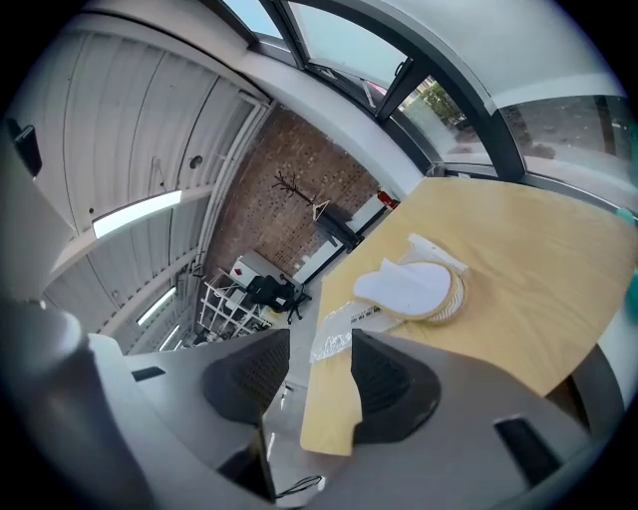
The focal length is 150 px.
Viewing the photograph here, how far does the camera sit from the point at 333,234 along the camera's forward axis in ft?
8.283

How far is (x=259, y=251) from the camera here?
3299mm

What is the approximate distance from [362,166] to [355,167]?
0.372ft

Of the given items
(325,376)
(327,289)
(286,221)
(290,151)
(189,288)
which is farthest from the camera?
(189,288)

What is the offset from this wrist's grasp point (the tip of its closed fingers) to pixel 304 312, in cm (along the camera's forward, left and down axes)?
(247.6, 28.6, 92.9)

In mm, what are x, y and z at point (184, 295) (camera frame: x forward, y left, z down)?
(3682, 4223, 1191)

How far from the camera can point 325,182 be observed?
2395 mm

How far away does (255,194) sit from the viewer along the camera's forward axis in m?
2.650

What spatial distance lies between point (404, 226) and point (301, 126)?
2592 mm

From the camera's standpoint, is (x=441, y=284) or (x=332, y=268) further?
(x=332, y=268)

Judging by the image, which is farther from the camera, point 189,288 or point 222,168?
point 189,288

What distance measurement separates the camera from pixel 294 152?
220.2 centimetres

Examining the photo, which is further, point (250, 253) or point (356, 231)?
point (250, 253)

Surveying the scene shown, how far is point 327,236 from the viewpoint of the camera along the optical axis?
99.72 inches

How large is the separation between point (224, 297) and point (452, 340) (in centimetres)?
429.5

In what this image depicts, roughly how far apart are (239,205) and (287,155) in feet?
4.587

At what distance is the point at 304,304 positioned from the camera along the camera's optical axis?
2832 mm

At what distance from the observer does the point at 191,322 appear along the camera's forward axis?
14.808ft

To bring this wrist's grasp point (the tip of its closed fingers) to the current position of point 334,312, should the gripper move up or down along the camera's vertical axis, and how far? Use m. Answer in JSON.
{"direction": "down", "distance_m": 0.112}

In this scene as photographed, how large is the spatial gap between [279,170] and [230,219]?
1546 millimetres

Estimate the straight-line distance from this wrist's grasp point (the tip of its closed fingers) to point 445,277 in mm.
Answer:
188

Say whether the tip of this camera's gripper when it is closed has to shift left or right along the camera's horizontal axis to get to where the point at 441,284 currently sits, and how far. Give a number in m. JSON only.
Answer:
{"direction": "right", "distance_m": 0.167}

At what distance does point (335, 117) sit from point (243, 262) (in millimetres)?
2766

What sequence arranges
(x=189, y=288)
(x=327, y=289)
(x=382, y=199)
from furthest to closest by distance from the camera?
(x=189, y=288) > (x=382, y=199) > (x=327, y=289)

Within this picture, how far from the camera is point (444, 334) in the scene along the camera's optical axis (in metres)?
0.162

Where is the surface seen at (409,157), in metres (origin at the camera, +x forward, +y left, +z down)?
(1.121, -0.805, -0.907)

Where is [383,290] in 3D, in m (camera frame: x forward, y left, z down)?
(0.276, -0.120, 0.065)
